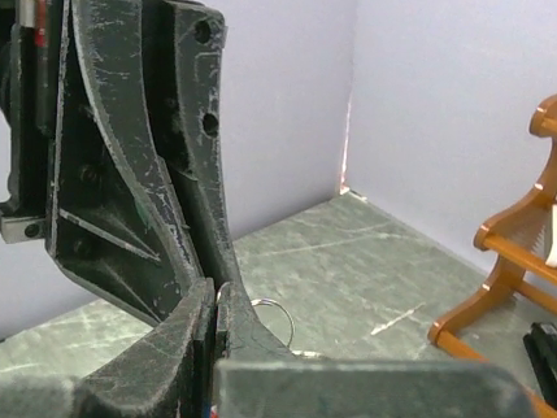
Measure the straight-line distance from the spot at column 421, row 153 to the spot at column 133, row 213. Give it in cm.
73.0cm

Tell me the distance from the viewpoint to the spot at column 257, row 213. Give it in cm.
91.2cm

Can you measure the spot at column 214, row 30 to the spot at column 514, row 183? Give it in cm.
64.8cm

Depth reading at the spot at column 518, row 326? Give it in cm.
70.1cm

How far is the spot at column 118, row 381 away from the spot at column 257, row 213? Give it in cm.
83.8cm

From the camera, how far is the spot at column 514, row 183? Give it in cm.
73.2cm

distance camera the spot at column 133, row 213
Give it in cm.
17.8cm

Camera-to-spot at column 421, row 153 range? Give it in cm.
84.6cm

